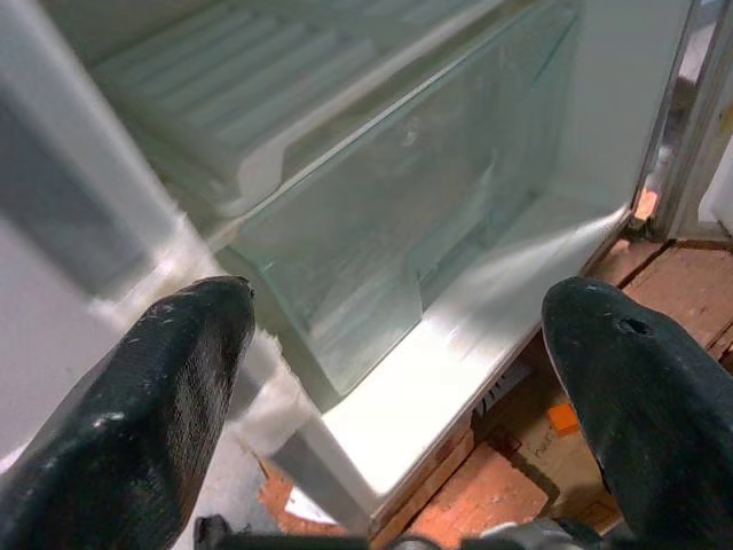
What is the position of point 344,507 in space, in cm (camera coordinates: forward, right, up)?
(31.5, -2.0, -15.7)

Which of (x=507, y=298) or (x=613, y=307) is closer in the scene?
(x=613, y=307)

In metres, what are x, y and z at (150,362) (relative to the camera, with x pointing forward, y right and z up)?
(0.065, -0.031, -0.012)

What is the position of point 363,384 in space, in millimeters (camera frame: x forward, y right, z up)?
(432, -9, -101)

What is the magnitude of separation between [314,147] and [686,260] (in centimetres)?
46.4

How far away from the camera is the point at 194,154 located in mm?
255

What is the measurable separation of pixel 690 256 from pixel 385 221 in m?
0.38

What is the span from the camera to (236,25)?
34.6 cm

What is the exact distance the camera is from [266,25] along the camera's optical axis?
13.13 inches

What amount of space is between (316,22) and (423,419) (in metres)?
0.32

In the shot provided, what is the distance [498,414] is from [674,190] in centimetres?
36.0

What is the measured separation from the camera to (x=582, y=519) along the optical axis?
551 millimetres

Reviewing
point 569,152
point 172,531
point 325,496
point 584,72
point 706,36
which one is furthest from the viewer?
point 569,152

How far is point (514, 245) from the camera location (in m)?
0.51

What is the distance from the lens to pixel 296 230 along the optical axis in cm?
28.6

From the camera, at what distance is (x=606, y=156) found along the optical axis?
489 millimetres

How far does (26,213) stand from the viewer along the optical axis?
10.2 cm

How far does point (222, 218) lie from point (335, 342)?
163 millimetres

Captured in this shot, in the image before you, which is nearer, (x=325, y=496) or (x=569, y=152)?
(x=325, y=496)

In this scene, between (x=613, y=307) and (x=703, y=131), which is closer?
(x=613, y=307)

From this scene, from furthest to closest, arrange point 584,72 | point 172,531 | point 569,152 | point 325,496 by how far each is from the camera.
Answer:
point 569,152
point 584,72
point 325,496
point 172,531

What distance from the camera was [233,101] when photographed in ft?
0.91

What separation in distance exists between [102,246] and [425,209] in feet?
0.98
